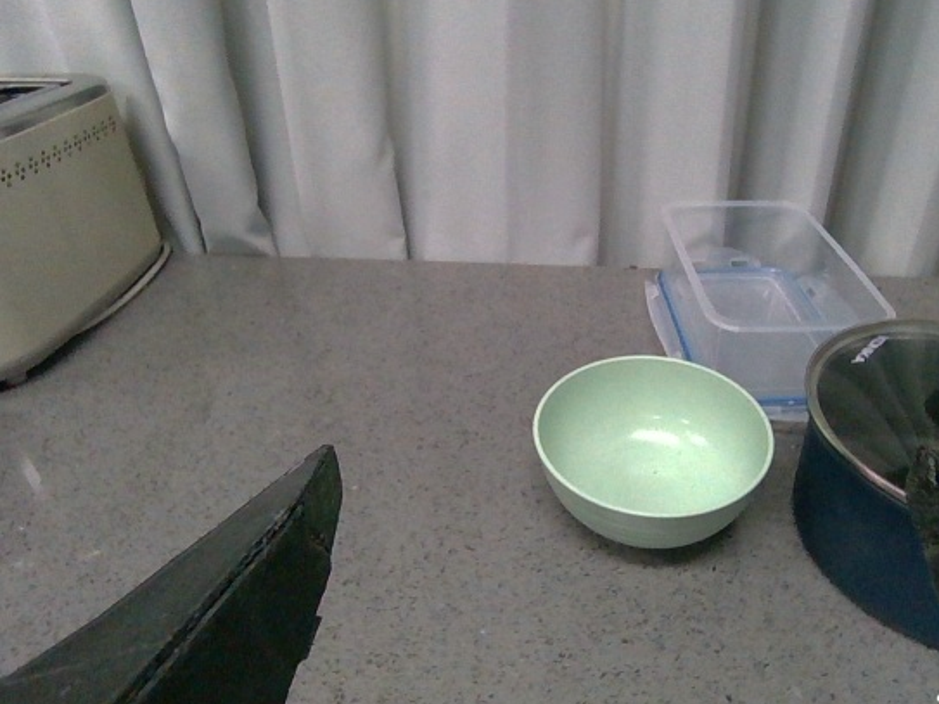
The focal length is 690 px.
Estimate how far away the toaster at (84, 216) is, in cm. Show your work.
Real size ~ 21.8 cm
Endpoints: (84, 76), (84, 329)
Apparent size = 329 - 76 = 253 px
Depth = focal length * real size / apparent size = 690 * 21.8 / 253 = 59.5 cm
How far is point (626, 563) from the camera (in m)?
0.384
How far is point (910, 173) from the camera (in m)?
0.646
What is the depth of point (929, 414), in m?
0.369
